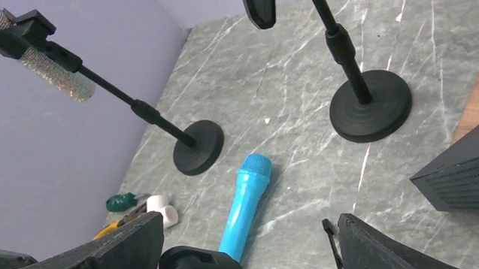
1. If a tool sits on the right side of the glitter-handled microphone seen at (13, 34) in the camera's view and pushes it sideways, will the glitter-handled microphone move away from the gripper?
Yes.
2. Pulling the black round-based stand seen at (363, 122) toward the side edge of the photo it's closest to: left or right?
Right.
